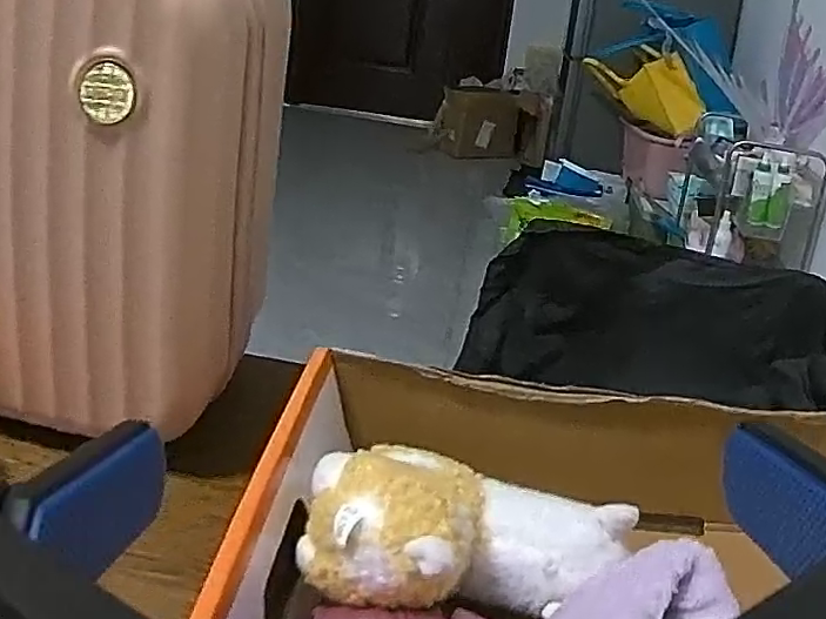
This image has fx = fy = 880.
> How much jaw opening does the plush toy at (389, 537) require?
5.4 cm
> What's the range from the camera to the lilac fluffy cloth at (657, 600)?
25.2 cm
